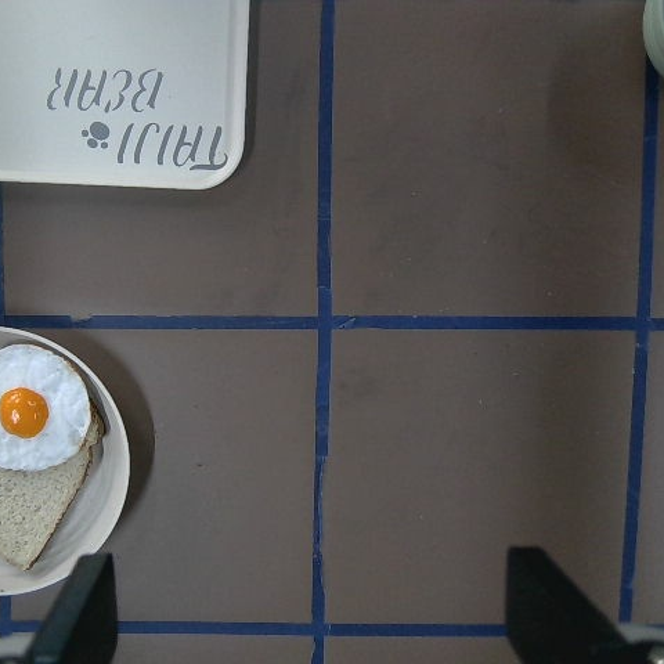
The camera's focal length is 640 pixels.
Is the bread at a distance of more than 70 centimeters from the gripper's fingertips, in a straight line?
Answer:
no
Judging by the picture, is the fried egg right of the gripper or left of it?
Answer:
left
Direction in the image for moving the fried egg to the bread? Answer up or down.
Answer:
down
